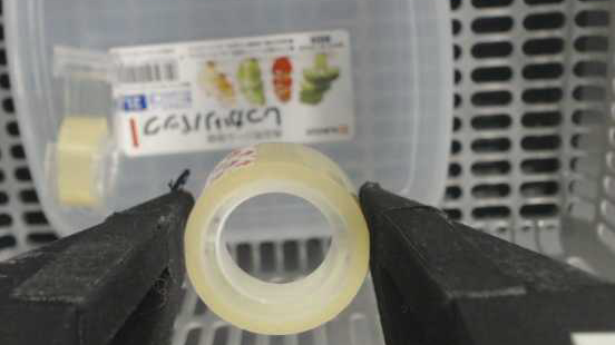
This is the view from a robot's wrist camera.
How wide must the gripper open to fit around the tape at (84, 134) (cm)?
Maybe 1.9cm.
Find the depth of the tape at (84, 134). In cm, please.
Looks like 32.1cm.
